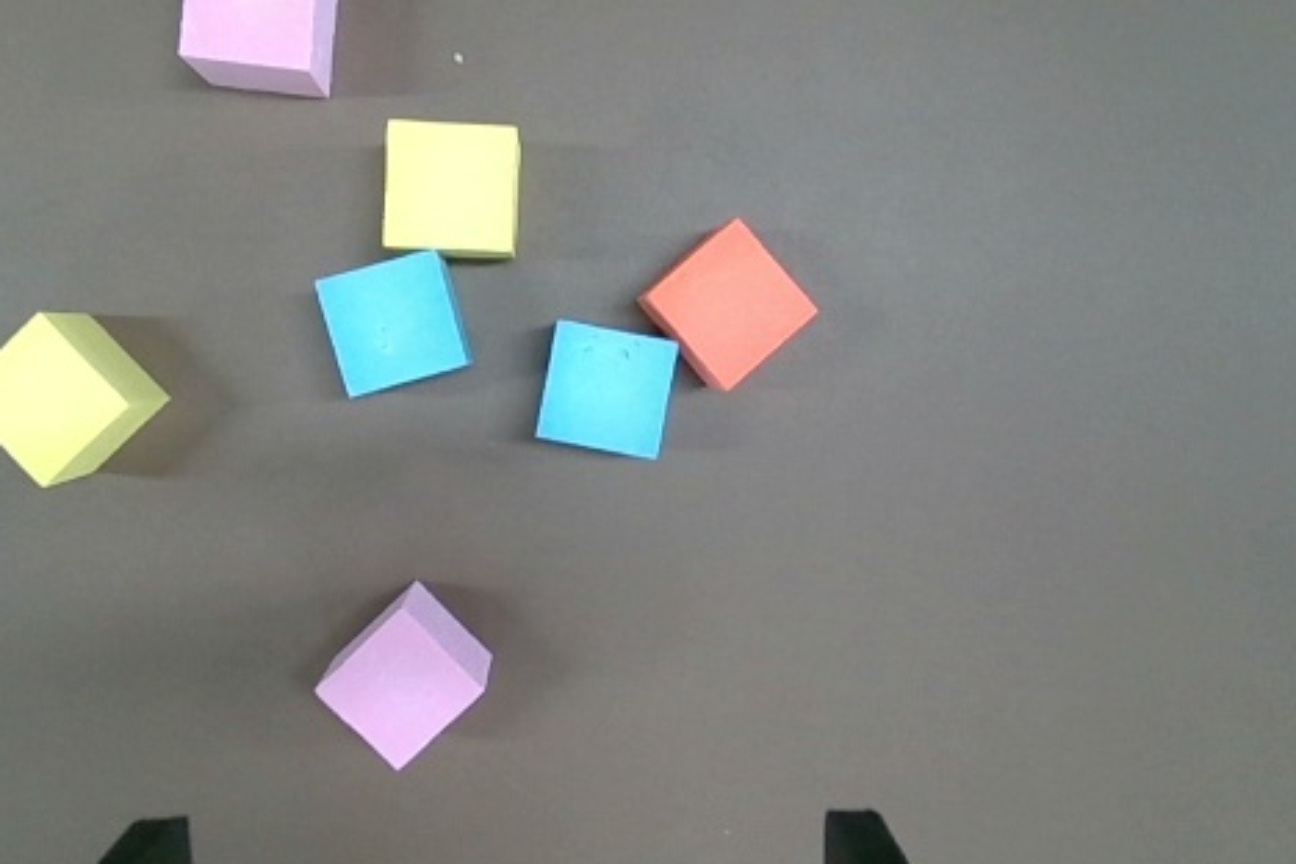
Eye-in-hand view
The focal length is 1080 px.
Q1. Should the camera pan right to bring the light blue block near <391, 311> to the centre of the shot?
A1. no

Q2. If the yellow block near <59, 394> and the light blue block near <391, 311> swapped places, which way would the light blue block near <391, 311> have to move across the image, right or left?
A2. left

